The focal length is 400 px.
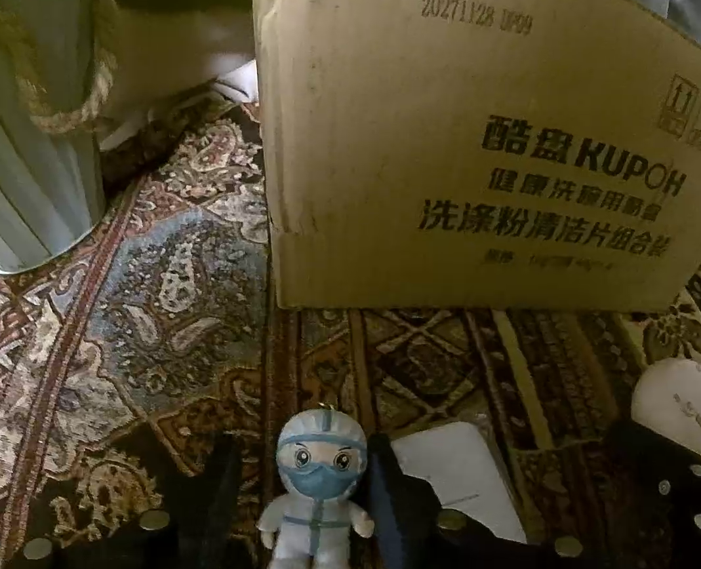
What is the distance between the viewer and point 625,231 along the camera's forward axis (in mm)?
147

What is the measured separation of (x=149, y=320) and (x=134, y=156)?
0.573ft

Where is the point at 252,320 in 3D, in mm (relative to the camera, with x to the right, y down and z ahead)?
(-42, 15, 168)

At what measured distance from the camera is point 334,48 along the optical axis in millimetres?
95

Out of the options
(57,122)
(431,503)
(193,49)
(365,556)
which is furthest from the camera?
(193,49)

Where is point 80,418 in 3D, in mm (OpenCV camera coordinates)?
(-105, 50, 125)

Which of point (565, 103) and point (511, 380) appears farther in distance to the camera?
point (511, 380)

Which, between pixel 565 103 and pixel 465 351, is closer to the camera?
pixel 565 103

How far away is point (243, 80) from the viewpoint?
0.993 ft

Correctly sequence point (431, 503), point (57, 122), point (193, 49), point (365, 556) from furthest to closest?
point (193, 49)
point (57, 122)
point (365, 556)
point (431, 503)

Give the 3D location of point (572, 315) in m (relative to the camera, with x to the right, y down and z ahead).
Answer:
(0.117, 0.012, 0.188)

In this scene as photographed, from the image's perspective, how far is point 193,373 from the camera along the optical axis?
5.76 inches

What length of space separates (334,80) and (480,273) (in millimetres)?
98

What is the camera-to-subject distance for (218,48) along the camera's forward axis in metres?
0.28

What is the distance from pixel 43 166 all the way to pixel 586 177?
24.6 centimetres

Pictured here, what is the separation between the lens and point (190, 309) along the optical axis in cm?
17.0

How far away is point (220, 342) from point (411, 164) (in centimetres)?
10.2

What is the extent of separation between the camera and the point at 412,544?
68 millimetres

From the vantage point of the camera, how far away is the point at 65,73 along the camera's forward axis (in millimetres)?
140

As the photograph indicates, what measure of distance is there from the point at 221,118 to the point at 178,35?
8.4 cm

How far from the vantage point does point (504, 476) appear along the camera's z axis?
0.410 ft

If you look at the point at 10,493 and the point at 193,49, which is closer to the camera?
the point at 10,493

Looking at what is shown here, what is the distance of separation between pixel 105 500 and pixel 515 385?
6.47 inches
